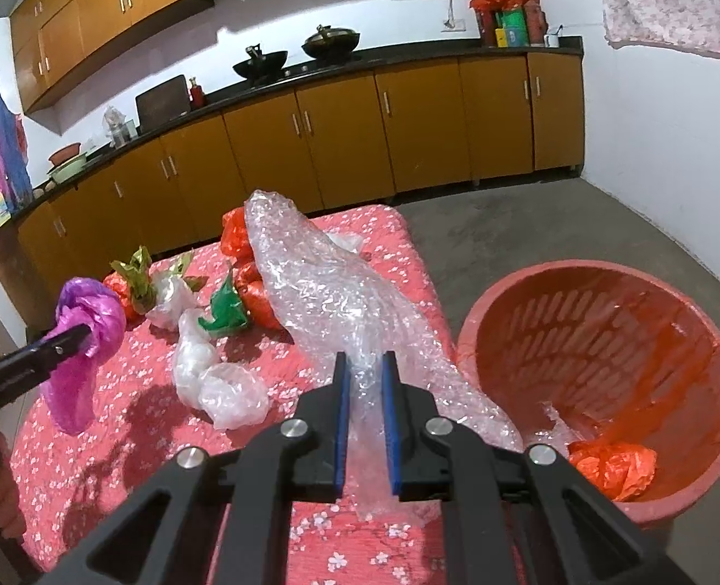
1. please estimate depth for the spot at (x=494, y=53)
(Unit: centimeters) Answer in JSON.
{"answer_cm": 123.8}
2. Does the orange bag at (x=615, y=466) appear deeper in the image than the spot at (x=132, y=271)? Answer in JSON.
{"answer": false}
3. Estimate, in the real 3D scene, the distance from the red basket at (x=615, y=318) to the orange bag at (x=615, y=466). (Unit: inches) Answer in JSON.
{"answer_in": 6.7}
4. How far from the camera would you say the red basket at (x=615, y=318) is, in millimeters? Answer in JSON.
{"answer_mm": 305}
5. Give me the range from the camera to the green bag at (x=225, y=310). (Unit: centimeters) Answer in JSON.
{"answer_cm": 29.3}
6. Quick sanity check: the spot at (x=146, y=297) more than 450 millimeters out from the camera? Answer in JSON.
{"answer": false}
